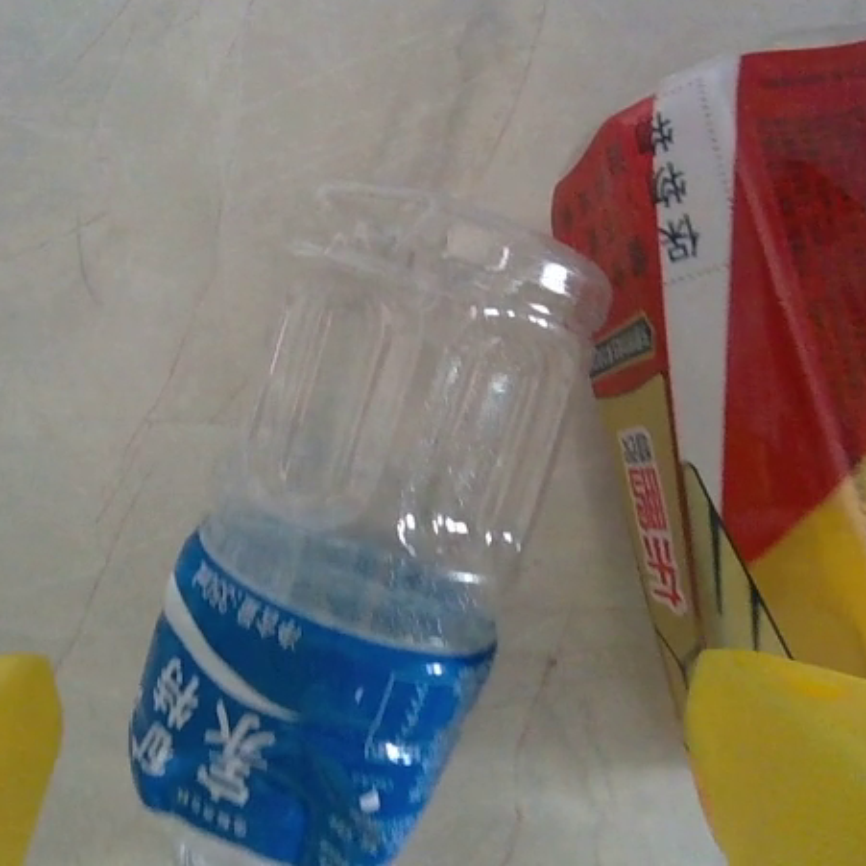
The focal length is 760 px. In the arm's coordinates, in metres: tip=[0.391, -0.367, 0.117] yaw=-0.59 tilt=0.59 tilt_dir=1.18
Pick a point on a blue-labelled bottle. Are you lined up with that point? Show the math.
Blue-labelled bottle: pixel (323, 646)
Where the gripper would land: (395, 644)
Gap right in the picture ≈ -0.012 m
Gap up in the picture ≈ -0.001 m
Picture right, in the arm's axes = (cos(yaw), sin(yaw)) = (cos(-0.59), sin(-0.59)) = (0.831, -0.556)
Picture up, in the arm's axes = (-sin(yaw), cos(yaw)) = (0.556, 0.831)
Move = gap right × picture right + gap up × picture up = -0.012 × (0.831, -0.556) + (-0.001) × (0.556, 0.831) = (-0.011, 0.006) m
New position = tip + move = (0.391, -0.367) + (-0.011, 0.006) = (0.380, -0.361) m
Distance to move = √((-0.011)² + 0.006²) = 0.013 m
Lined up (within 0.02 m)? 0.013 < 0.02, so yes
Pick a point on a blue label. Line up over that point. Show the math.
Blue label: pixel (296, 736)
Where the gripper would land: (395, 644)
Gap right in the picture ≈ -0.017 m
Gap up in the picture ≈ -0.016 m
Picture right, in the arm's axes = (cos(yaw), sin(yaw)) = (cos(-0.59), sin(-0.59)) = (0.831, -0.556)
Picture up, in the arm's axes = (-sin(yaw), cos(yaw)) = (0.556, 0.831)
Move = gap right × picture right + gap up × picture up = -0.017 × (0.831, -0.556) + (-0.016) × (0.556, 0.831) = (-0.023, -0.004) m
New position = tip + move = (0.391, -0.367) + (-0.023, -0.004) = (0.368, -0.371) m
Distance to move = √((-0.023)² + (-0.004)²) = 0.023 m
Lined up to begin with (within 0.02 m)? 0.023 ≥ 0.02, so no
